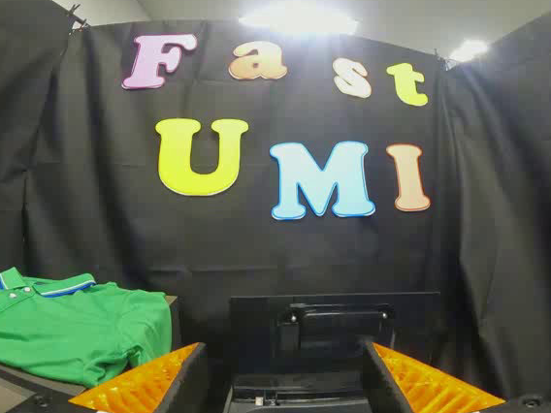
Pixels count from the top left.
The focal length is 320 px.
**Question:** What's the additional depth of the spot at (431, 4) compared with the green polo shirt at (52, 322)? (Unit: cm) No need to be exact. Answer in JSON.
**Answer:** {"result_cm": 169}

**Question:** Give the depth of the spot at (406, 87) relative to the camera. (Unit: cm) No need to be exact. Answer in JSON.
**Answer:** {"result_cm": 129}

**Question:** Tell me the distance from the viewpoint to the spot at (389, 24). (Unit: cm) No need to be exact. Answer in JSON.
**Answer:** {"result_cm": 235}

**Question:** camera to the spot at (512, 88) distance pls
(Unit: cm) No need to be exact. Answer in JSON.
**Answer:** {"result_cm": 98}

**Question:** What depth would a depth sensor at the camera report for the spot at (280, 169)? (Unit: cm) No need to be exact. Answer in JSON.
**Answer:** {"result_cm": 111}

